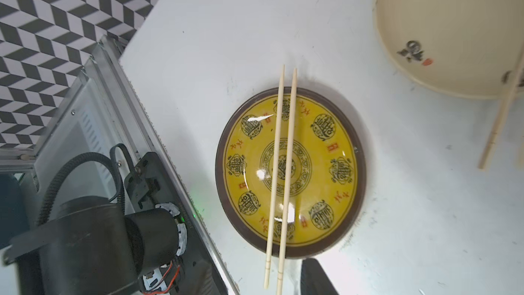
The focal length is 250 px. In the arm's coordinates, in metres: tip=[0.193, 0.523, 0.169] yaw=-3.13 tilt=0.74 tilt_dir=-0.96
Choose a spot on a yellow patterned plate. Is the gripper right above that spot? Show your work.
Yellow patterned plate: at (328, 160)
Going straight down, the gripper lands at: (317, 209)
Error right in the picture ≈ 0.011 m
Error up in the picture ≈ 0.042 m
Picture right, in the arm's axes = (cos(yaw), sin(yaw)) = (cos(-3.13), sin(-3.13)) = (-1.000, -0.012)
Picture up, in the arm's axes = (-sin(yaw), cos(yaw)) = (0.012, -1.000)
Move = error right * picture right + error up * picture up = 0.011 * (-1.000, -0.012) + 0.042 * (0.012, -1.000) = (-0.010, -0.042) m
Goal = tip + move = (0.193, 0.523) + (-0.010, -0.042) = (0.183, 0.481) m
Length of the move = sqrt((-0.010)^2 + (-0.042)^2) = 0.043 m
Lined up (within 0.02 m)? 0.043 >= 0.02, so no
